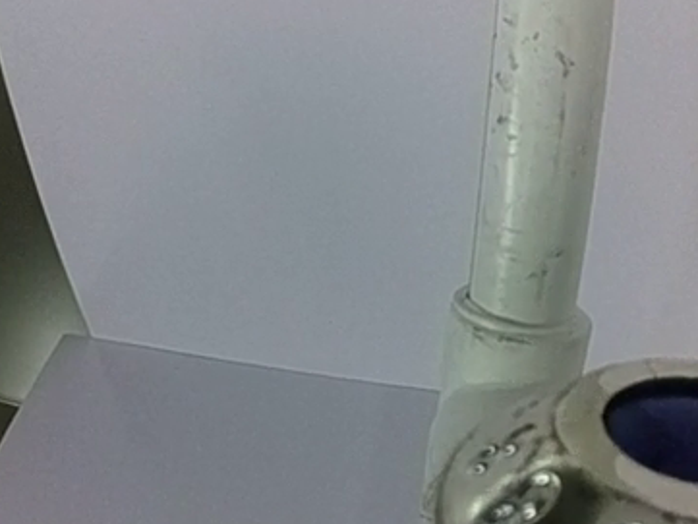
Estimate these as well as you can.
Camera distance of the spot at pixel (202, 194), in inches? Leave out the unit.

27.9

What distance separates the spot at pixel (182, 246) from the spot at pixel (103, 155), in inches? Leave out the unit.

5.6

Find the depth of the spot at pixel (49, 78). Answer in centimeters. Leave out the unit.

65.6

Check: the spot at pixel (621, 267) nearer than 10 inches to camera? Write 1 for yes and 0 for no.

0

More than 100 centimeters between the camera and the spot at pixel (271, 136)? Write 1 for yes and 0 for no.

0

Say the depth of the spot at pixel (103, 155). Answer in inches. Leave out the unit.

27.9

